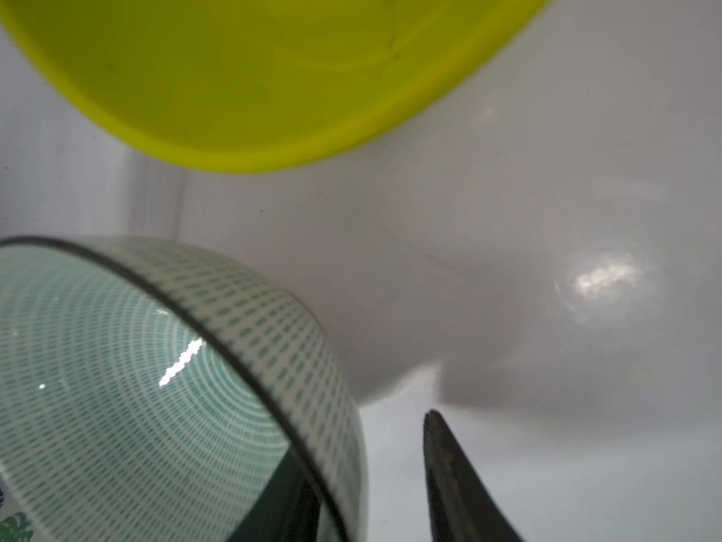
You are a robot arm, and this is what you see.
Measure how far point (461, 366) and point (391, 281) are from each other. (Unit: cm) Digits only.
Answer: 3.5
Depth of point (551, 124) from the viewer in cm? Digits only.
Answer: 7.0
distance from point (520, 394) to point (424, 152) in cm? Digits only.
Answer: 7.6
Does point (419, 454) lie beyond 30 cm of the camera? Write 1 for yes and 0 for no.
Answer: 0
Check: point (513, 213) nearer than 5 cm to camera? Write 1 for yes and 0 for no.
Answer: 0
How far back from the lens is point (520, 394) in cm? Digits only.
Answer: 9.6
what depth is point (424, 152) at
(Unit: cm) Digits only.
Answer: 8.3
